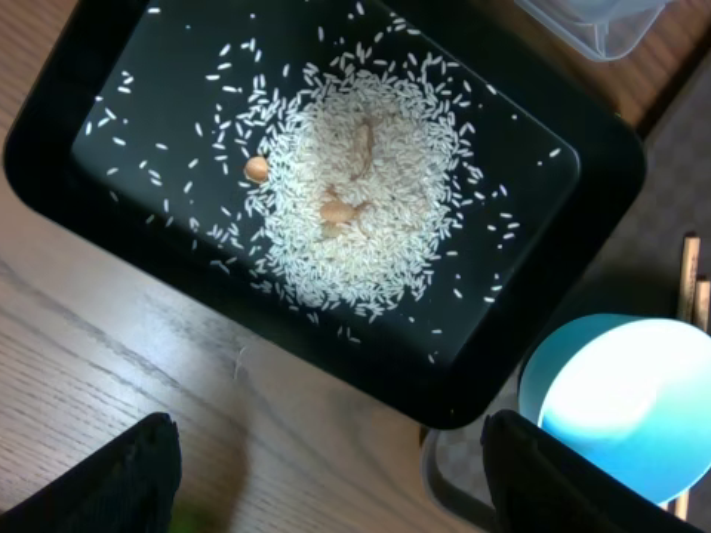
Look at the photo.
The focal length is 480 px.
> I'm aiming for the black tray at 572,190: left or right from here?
right
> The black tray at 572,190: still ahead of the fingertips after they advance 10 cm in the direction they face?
yes
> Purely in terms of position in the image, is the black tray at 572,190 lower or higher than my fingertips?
higher
